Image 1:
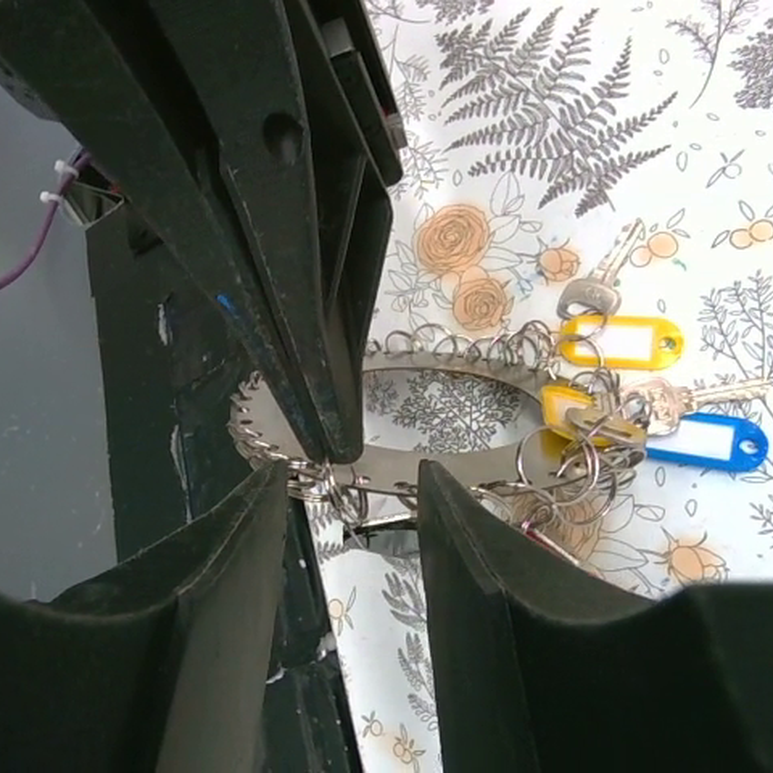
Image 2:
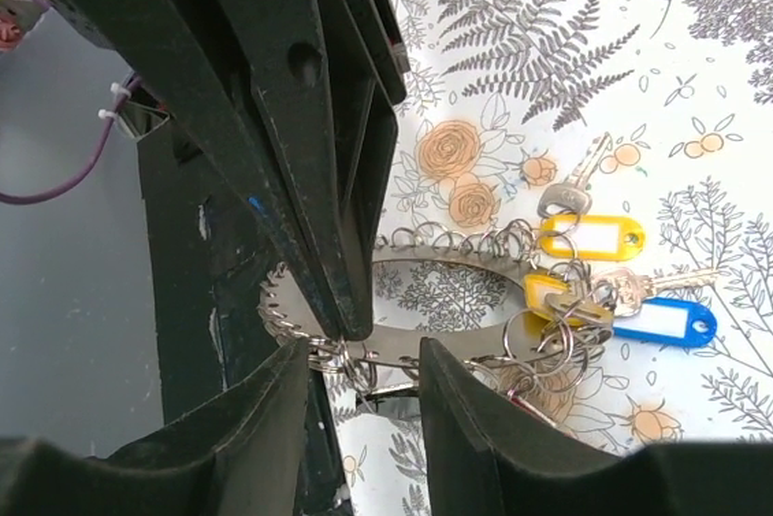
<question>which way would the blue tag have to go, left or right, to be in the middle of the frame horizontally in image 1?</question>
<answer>Left</answer>
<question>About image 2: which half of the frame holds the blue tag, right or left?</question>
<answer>Right</answer>
